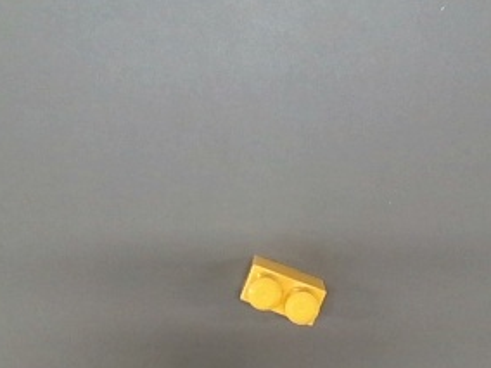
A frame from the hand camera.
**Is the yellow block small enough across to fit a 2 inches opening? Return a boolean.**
true

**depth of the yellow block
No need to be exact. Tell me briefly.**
20 inches from the camera.

